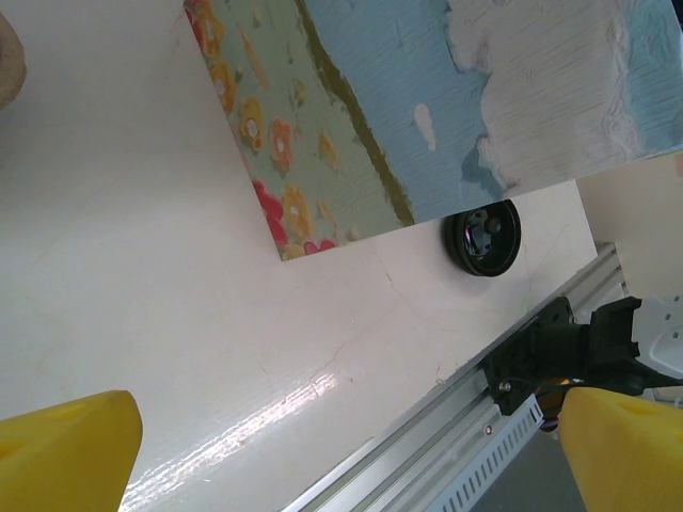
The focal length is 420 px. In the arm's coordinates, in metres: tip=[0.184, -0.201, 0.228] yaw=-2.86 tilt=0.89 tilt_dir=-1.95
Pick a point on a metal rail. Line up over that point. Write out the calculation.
Metal rail: pixel (448, 427)
Spot straight below the gripper: (146, 370)
Error right in the picture: about 0.283 m
Error up in the picture: about -0.067 m
Picture right, in the arm's axes = (cos(yaw), sin(yaw)) = (cos(-2.86), sin(-2.86)) = (-0.961, -0.278)
Picture up, in the arm's axes = (-sin(yaw), cos(yaw)) = (0.278, -0.961)
Move = error right * picture right + error up * picture up = 0.283 * (-0.961, -0.278) + (-0.067) * (0.278, -0.961) = (-0.291, -0.014) m
Target = tip + move = (0.184, -0.201) + (-0.291, -0.014) = (-0.107, -0.215) m
Distance to move = sqrt((-0.291)^2 + (-0.014)^2) = 0.291 m
Already lined up (within 0.02 m)? 0.291 >= 0.02, so no
